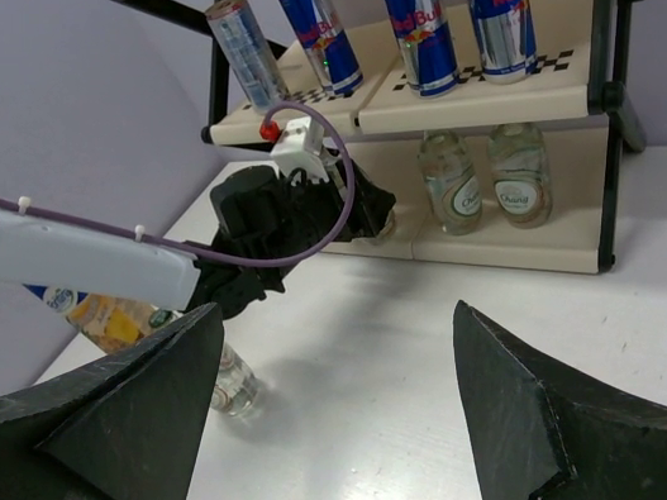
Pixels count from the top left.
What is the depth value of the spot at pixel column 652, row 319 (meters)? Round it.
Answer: Roughly 0.48 m.
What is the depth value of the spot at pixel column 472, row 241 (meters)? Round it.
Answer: Roughly 0.62 m.
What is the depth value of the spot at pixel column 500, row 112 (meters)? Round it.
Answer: Roughly 0.45 m.
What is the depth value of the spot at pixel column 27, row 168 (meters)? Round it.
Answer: Roughly 0.81 m.
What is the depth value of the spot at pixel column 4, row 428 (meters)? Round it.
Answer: Roughly 0.06 m.
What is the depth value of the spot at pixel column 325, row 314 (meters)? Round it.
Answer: Roughly 0.67 m.
